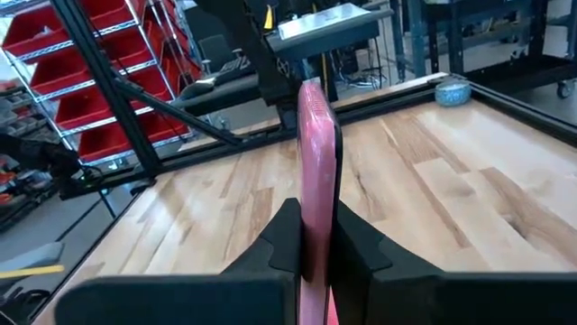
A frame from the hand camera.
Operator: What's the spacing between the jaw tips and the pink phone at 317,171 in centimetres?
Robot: 4.3 centimetres
